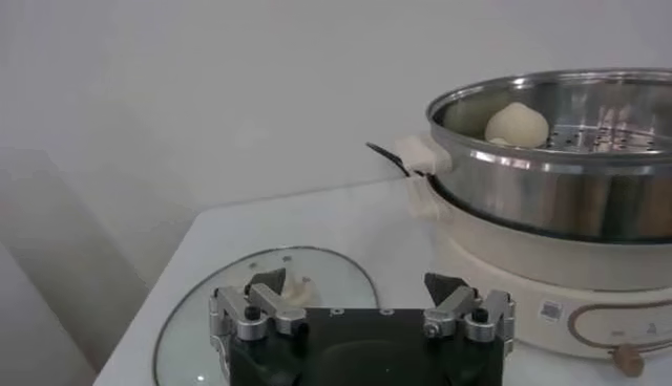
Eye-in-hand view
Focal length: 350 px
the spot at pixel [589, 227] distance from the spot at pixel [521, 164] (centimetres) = 7.2
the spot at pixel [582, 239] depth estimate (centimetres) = 27.3
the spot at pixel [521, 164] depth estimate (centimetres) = 27.7
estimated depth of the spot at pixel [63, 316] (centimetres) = 85.3
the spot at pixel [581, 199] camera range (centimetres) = 26.4
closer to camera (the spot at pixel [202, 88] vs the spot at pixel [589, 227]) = spot at pixel [589, 227]
